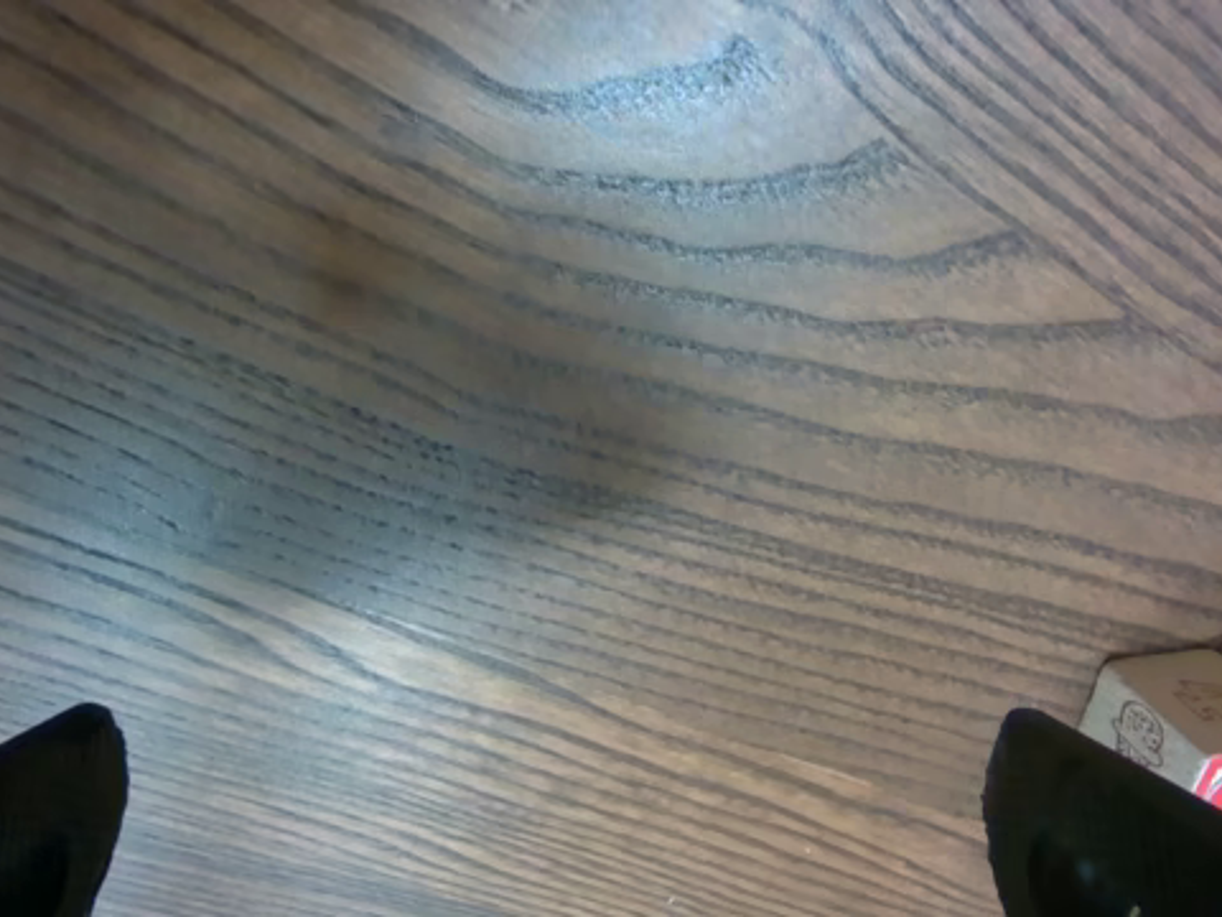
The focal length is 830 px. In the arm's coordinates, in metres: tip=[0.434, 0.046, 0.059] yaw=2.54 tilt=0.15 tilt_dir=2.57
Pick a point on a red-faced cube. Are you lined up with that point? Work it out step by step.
Red-faced cube: at (1182, 711)
Spot straight below the gripper: (486, 487)
Offset right in the image ≈ 0.153 m
Offset up in the image ≈ -0.058 m
Image right, in the arm's axes = (cos(yaw), sin(yaw)) = (cos(2.54), sin(2.54)) = (-0.824, 0.566)
Image up, in the arm's axes = (-sin(yaw), cos(yaw)) = (-0.566, -0.824)
Move = offset right × image right + offset up × image up = 0.153 × (-0.824, 0.566) + (-0.058) × (-0.566, -0.824) = (-0.093, 0.134) m
New position = tip + move = (0.434, 0.046) + (-0.093, 0.134) = (0.341, 0.180) m
Length of the move = √((-0.093)² + 0.134²) = 0.163 m
Lined up (within 0.02 m)? 0.163 ≥ 0.02, so no
